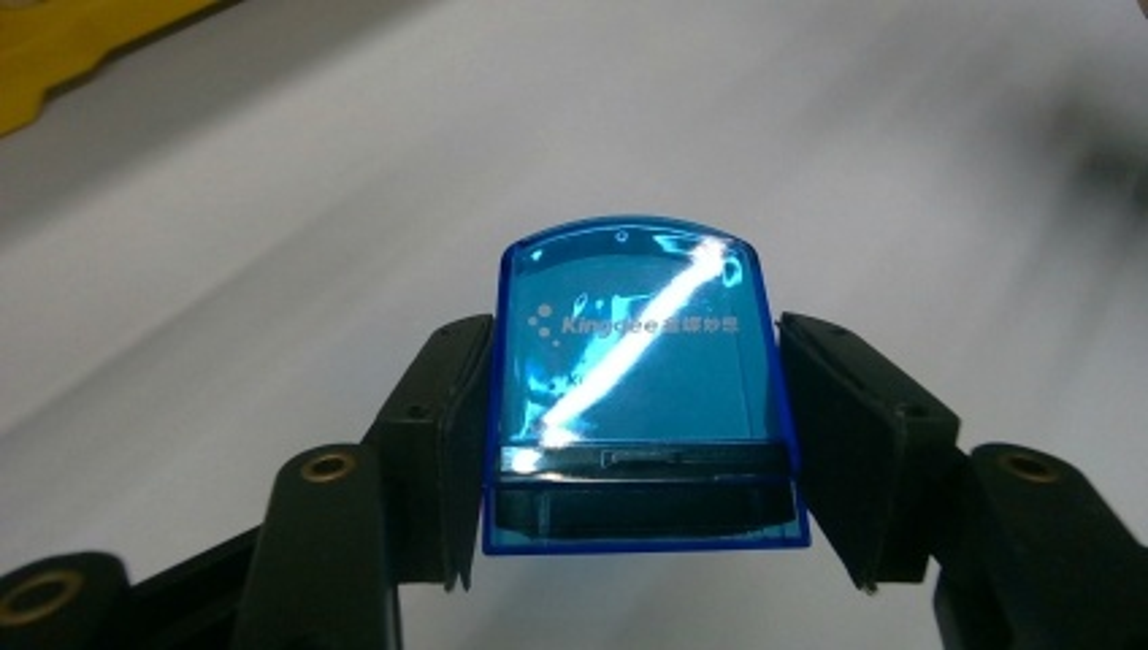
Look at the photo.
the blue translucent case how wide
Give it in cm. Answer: 4.5cm.
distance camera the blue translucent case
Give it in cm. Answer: 8.8cm.
